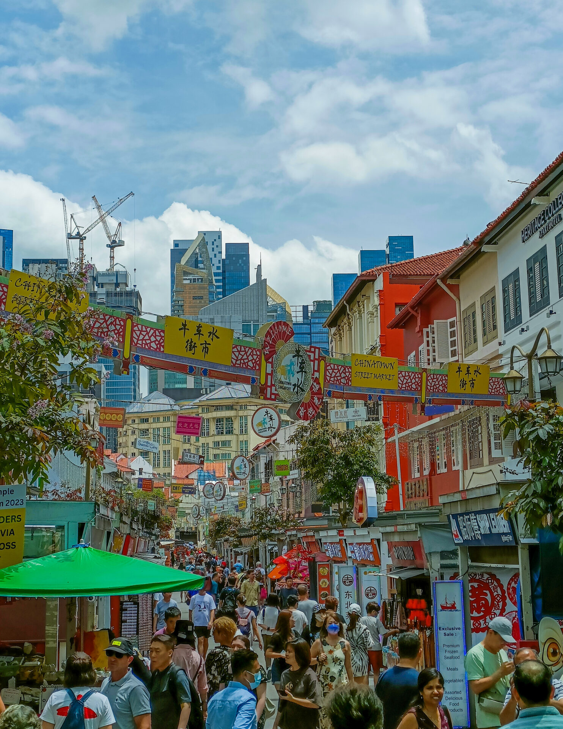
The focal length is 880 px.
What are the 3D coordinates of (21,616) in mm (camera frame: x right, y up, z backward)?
(-4600, -4446, -15617)

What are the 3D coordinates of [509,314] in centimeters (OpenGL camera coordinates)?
(680, 147, -2630)

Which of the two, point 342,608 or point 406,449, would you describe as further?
point 406,449

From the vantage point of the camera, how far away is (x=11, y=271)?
1353 cm

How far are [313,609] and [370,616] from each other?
64.5 inches

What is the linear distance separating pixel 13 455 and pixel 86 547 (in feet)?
4.39

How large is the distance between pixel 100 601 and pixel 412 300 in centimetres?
2122

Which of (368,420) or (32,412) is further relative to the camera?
(368,420)

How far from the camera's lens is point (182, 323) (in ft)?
54.6

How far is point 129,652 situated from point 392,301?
3714cm

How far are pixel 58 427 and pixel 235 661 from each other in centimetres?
468

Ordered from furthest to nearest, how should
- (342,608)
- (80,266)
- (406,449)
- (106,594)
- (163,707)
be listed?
1. (406,449)
2. (342,608)
3. (80,266)
4. (106,594)
5. (163,707)

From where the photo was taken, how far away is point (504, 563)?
14094 mm

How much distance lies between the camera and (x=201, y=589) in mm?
19531

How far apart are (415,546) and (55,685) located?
45.5ft

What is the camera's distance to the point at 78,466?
75.0ft

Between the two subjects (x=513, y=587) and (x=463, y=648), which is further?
(x=513, y=587)

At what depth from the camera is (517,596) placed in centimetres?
1259

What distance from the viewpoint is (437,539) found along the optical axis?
55.2 feet

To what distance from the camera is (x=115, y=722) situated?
6871 millimetres

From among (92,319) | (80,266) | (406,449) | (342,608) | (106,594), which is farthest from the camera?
(406,449)

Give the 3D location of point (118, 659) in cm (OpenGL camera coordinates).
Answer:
(-130, -234, -702)

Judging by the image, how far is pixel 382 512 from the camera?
27.1 metres
